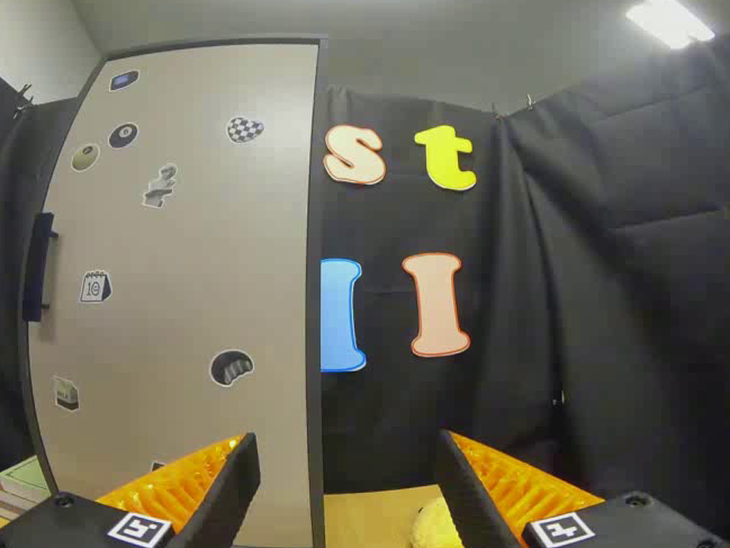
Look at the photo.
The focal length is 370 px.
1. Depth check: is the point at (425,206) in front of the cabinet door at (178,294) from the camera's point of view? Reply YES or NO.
NO
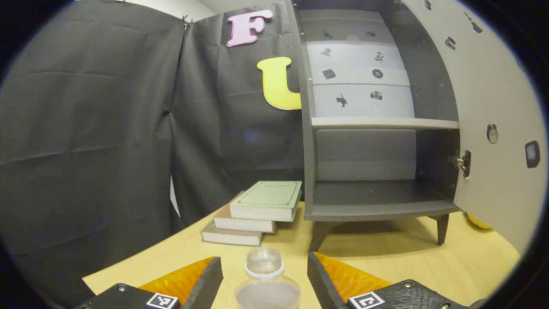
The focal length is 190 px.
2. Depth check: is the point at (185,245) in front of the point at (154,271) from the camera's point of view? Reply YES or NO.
NO
